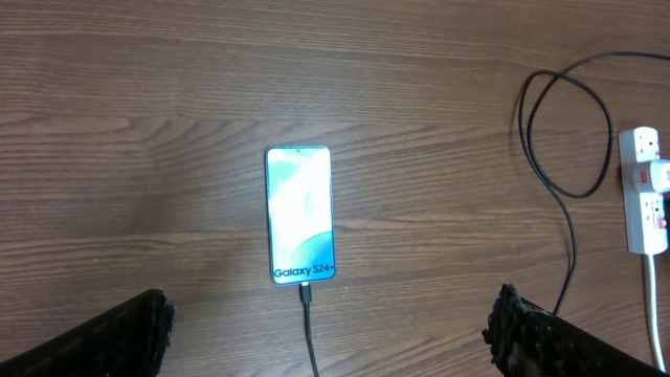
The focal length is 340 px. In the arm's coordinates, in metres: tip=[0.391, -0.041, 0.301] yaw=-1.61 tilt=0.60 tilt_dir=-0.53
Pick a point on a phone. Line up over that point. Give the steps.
Phone: at (296, 163)
Where the gripper would land: (252, 234)
Offset right in the picture ~ 0.048 m
Offset up in the picture ~ 0.082 m
Picture right, in the arm's axes = (cos(yaw), sin(yaw)) = (cos(-1.61), sin(-1.61)) = (-0.039, -0.999)
Picture up, in the arm's axes = (-sin(yaw), cos(yaw)) = (0.999, -0.039)
Move = offset right * picture right + offset up * picture up = 0.048 * (-0.039, -0.999) + 0.082 * (0.999, -0.039) = (0.080, -0.051) m
Target = tip + move = (0.391, -0.041) + (0.080, -0.051) = (0.471, -0.092) m
Distance to move = sqrt(0.080**2 + (-0.051)**2) = 0.095 m
Lined up to begin with (within 0.02 m)? 0.095 >= 0.02, so no
